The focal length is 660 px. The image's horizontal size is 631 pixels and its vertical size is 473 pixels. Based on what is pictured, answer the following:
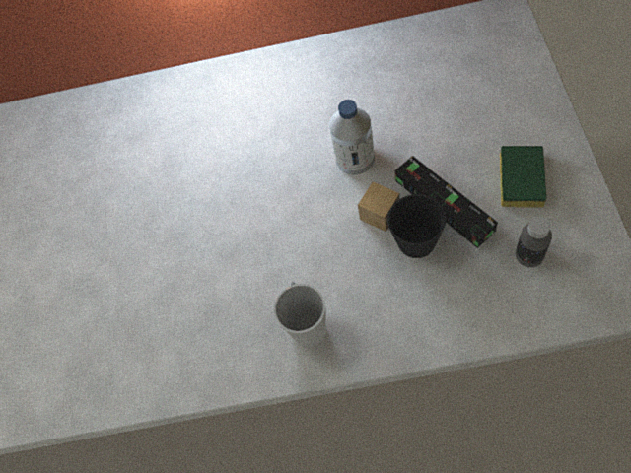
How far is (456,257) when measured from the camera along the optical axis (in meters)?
1.07

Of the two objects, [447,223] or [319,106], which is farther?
[319,106]

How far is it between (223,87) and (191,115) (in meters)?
0.09

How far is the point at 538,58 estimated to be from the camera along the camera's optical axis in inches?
48.39

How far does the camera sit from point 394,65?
1.27 meters

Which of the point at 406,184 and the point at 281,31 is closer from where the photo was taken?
the point at 406,184

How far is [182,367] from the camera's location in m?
1.05

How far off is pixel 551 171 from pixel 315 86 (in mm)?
466

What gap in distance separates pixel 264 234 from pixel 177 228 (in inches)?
6.26

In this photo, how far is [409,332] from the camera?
102.1 centimetres

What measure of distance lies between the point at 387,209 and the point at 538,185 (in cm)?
25.0

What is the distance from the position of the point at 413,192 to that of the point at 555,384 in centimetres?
71.3

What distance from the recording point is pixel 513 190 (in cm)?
107.9

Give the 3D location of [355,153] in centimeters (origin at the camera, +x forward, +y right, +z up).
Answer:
(110.9, 6.7, 14.0)

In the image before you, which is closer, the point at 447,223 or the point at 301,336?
the point at 301,336

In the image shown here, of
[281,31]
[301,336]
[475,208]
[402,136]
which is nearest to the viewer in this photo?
[301,336]

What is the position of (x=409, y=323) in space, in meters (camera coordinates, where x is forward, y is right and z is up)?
(1.028, 0.147, -0.136)

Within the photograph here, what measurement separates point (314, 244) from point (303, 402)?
62.5cm

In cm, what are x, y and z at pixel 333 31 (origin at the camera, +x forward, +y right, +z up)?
(132.7, 3.7, 41.3)

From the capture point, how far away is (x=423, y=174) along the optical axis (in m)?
1.11

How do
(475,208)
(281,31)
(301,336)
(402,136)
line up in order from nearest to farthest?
(301,336) < (475,208) < (402,136) < (281,31)

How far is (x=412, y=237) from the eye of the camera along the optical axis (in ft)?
3.58

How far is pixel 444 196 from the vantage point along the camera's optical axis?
1.08 metres
